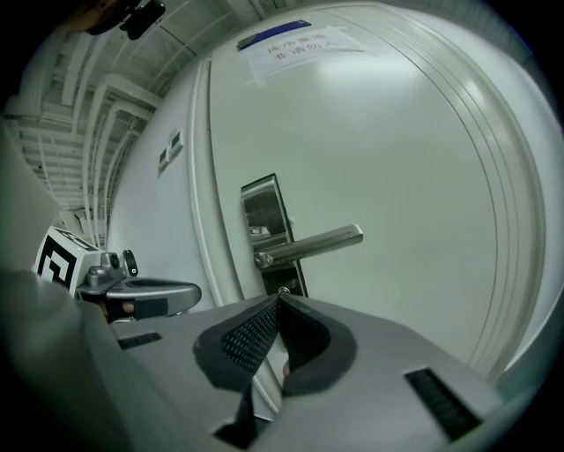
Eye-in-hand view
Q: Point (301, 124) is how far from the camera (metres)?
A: Roughly 0.197 m
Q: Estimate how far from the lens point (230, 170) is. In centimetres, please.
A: Roughly 24.2 cm
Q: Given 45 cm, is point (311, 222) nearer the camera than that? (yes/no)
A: Yes
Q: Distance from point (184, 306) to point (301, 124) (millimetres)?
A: Roughly 320 mm
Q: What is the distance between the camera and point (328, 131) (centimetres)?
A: Roughly 18.5 cm
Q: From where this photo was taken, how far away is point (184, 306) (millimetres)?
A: Roughly 121 mm
